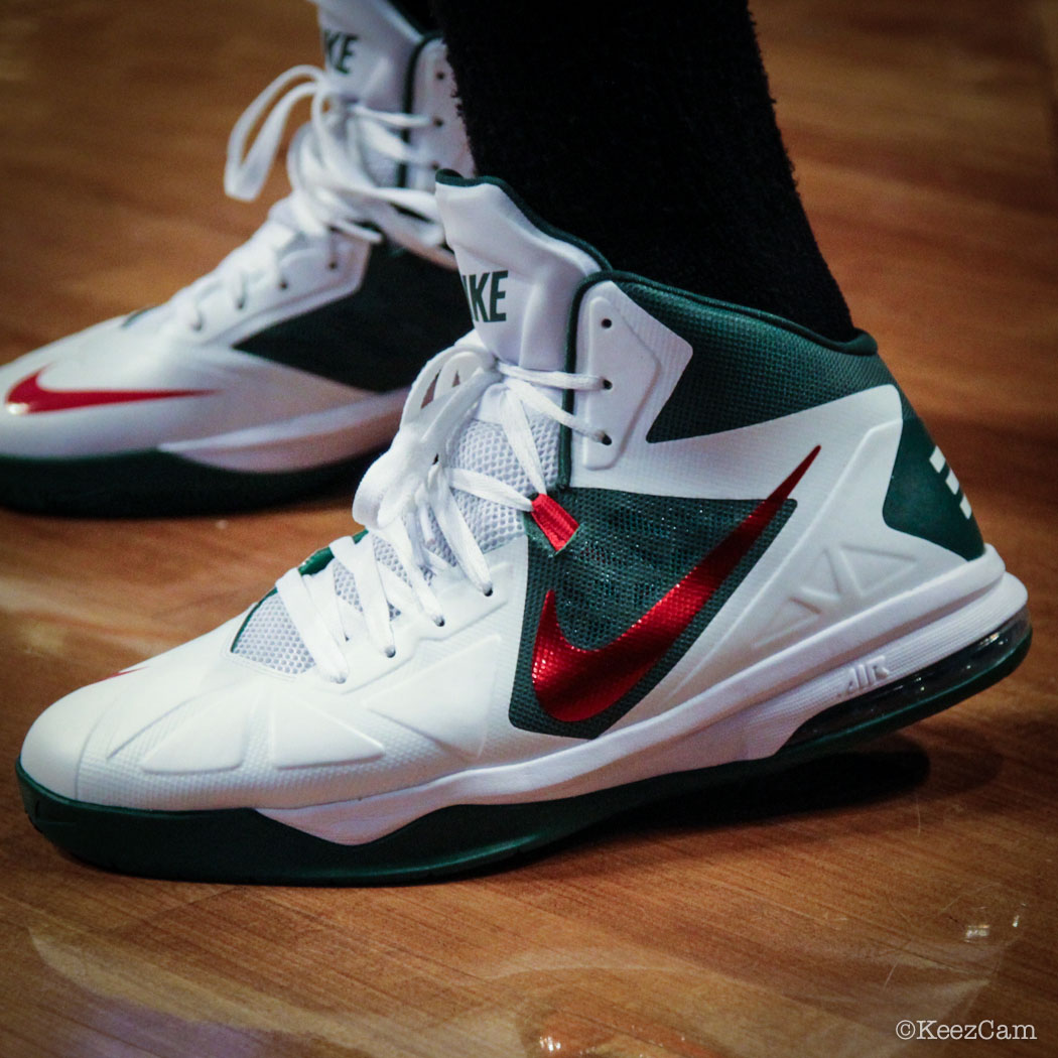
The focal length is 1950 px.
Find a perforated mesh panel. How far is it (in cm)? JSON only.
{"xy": [480, 517], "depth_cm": 62.3}
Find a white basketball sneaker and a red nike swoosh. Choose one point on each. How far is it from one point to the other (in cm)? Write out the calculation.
White basketball sneaker: at (552, 597), depth ≈ 61.8 cm
Red nike swoosh: at (649, 635), depth ≈ 61.9 cm
Difference in the image plane ≈ 3.3 cm
Depth difference = 61.9 - 61.8 = 0.1 cm
Total distance = sqrt(difference in the image plane^2 + depth difference^2) = sqrt(3.3^2 + 0.1^2) = 3.3 cm
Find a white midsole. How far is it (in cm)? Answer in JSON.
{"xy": [713, 711], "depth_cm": 62.8}
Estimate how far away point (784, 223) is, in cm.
61.9
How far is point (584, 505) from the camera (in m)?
0.618
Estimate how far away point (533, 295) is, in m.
0.603
